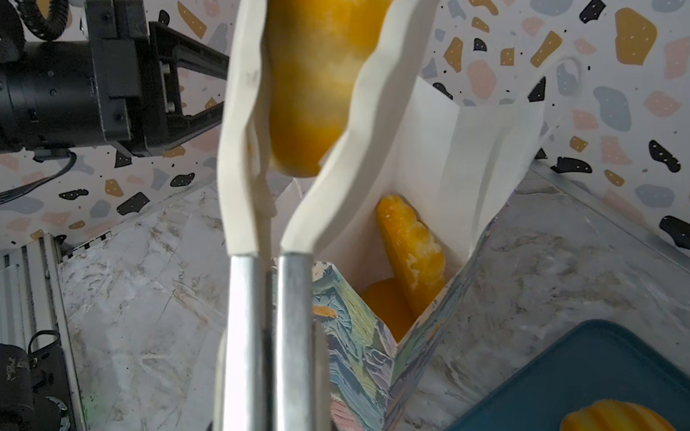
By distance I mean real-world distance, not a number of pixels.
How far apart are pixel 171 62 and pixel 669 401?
1.772 ft

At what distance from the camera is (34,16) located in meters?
0.167

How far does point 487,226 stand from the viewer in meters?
0.244

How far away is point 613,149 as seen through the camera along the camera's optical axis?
56.7 cm

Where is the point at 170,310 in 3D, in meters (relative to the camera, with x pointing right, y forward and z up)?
(-0.245, 0.485, -0.125)

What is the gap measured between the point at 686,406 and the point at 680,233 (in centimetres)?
20.8

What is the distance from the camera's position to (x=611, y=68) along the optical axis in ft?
1.730

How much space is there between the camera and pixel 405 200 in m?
0.406

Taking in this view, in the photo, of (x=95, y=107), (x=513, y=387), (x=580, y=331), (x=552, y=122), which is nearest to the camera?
(x=95, y=107)

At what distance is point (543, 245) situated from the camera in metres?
0.549

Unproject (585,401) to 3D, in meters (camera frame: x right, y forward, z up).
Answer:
(0.238, 0.432, -0.178)

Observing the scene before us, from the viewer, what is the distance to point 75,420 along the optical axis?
0.395 metres

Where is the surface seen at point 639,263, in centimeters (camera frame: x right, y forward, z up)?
(35.3, 53.9, -5.6)

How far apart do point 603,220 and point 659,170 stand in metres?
0.076

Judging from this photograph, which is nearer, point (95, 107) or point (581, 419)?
point (95, 107)

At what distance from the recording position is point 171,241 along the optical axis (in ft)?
1.828

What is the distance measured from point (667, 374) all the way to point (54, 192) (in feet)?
2.704

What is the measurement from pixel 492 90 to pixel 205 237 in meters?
0.511

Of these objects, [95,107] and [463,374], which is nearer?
[95,107]

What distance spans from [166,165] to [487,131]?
1.787ft

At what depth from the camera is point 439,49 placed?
0.702 meters

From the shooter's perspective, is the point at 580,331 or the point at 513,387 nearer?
the point at 513,387

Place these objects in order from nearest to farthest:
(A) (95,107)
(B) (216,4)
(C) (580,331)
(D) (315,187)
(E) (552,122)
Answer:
1. (D) (315,187)
2. (A) (95,107)
3. (C) (580,331)
4. (B) (216,4)
5. (E) (552,122)
